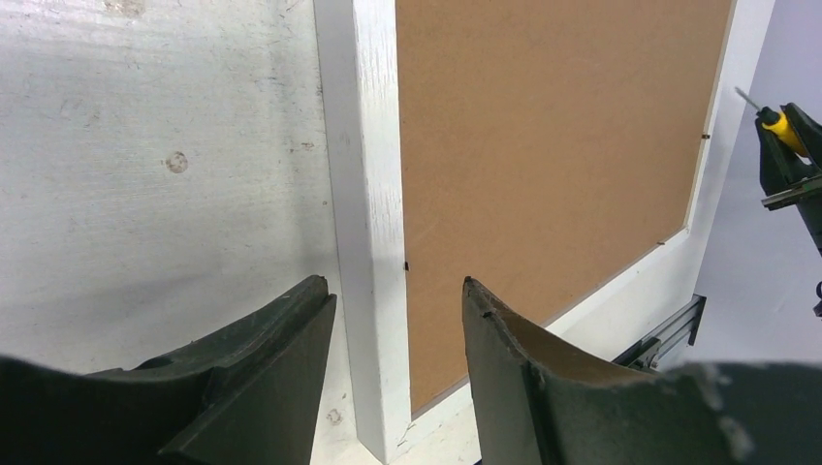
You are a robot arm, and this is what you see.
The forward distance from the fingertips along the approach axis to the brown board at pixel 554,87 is 5.1 in.
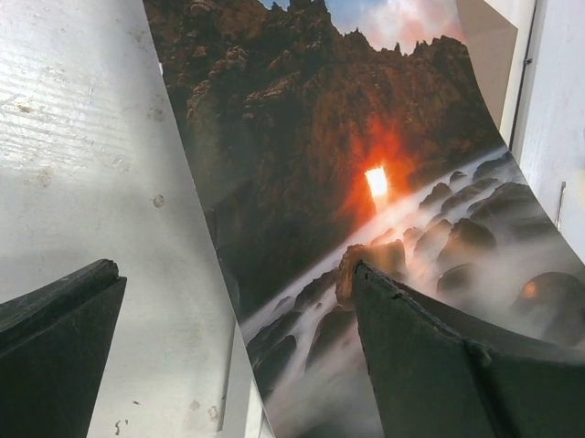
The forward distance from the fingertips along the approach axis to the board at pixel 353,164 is 4.7 in.
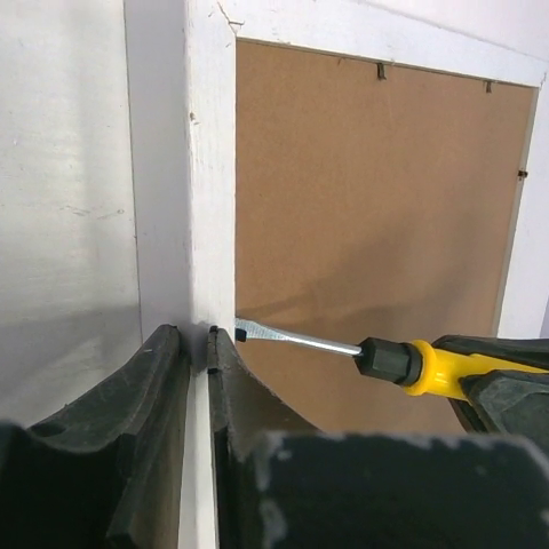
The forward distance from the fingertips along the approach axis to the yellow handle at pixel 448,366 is 0.3 in.
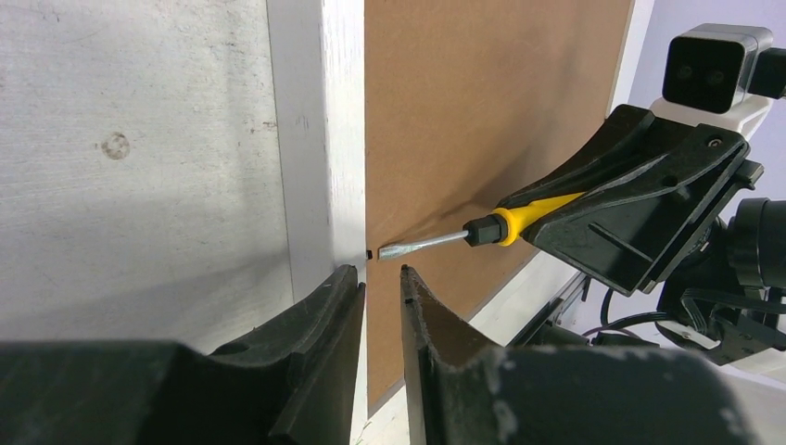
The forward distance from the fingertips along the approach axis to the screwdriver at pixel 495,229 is 1.9 in.
